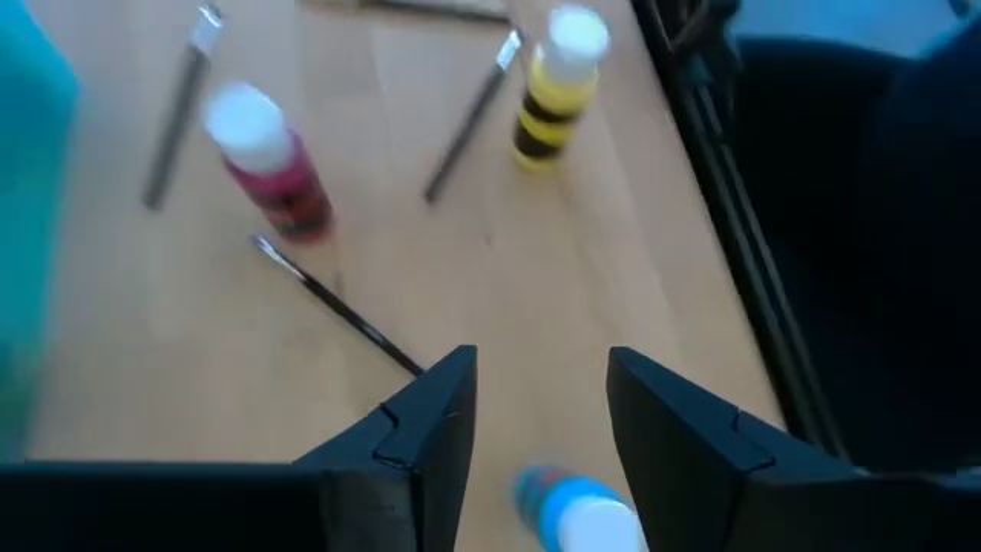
1. Which way would a fan aimed from the red bottle near (264, 152) at the yellow bottle near (563, 75) push the air, right or left as seen by the camera?
Right
2. If someone looks at this photo as it is, which side, right or left, should they search for the red bottle near (264, 152)?
Left
